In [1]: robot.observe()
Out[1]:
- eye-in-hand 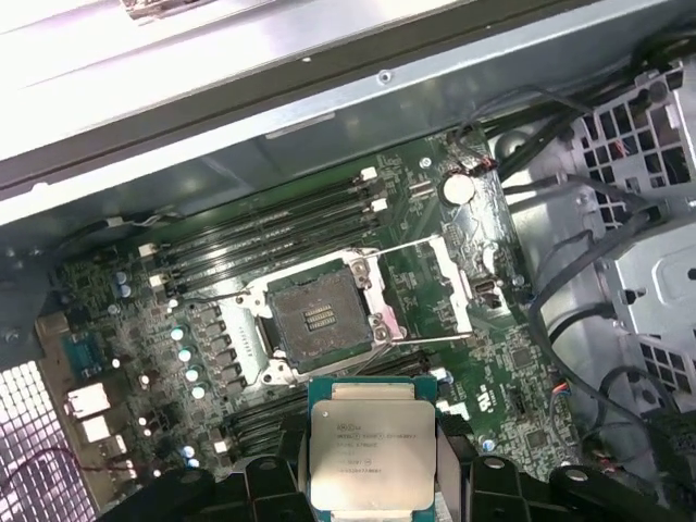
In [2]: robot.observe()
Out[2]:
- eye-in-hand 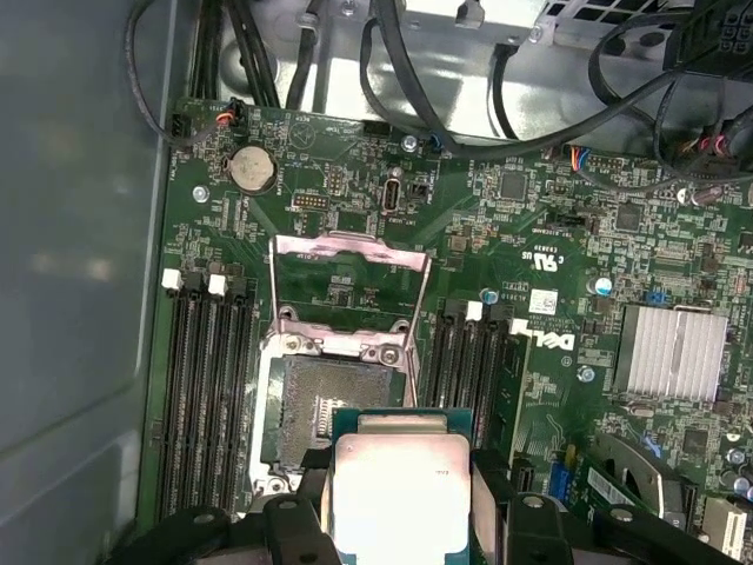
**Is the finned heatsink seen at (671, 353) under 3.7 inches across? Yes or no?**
Yes

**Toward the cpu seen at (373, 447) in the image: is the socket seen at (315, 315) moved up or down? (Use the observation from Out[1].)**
Down

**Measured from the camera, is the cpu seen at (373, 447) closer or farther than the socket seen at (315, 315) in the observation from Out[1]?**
Closer

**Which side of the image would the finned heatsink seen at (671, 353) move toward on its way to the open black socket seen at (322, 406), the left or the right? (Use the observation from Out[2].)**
Left

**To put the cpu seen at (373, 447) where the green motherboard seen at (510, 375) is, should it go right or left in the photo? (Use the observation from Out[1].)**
Right

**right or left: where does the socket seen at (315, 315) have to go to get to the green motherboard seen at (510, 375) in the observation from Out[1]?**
Right

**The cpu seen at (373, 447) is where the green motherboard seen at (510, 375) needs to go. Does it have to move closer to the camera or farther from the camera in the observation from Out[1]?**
Closer

